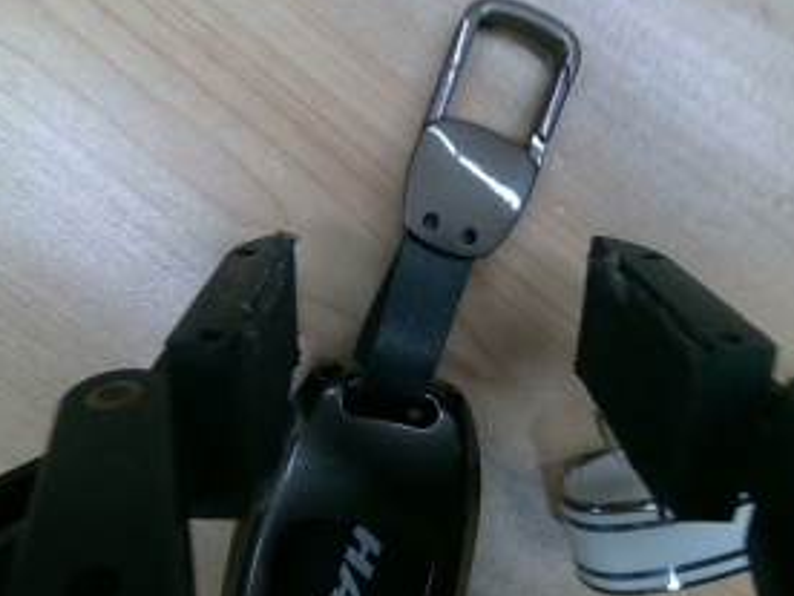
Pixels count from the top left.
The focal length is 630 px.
Q1. How long is it, the key clip at (473, 171)?
A1. Approximately 4.3 cm

Q2. Compared to 3.4 cm, is the key clip at (473, 171) wider?
A2. No

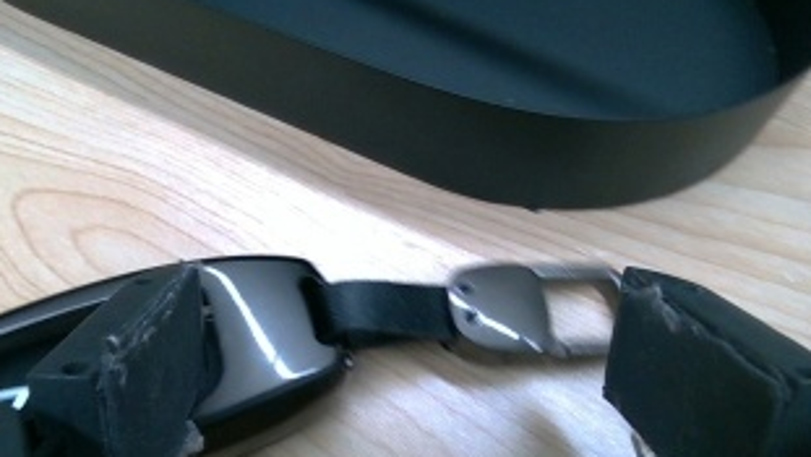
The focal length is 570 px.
Q3. How long is it, the short black strap at (368, 312)?
A3. Approximately 2.8 cm

